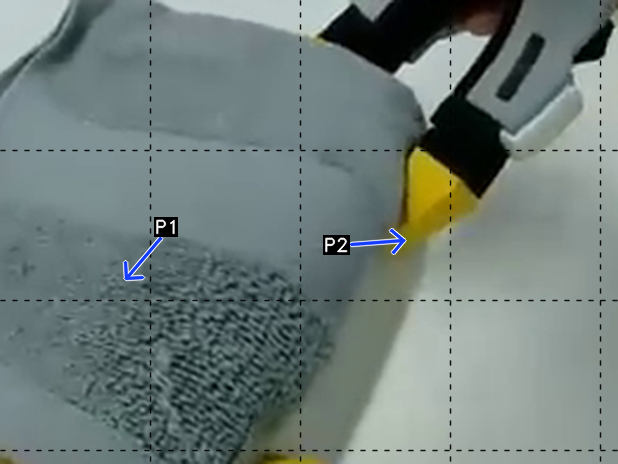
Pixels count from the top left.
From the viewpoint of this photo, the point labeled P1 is 12 cm away.
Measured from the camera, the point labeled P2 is 18 cm away.
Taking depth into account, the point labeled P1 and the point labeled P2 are 10 cm apart.
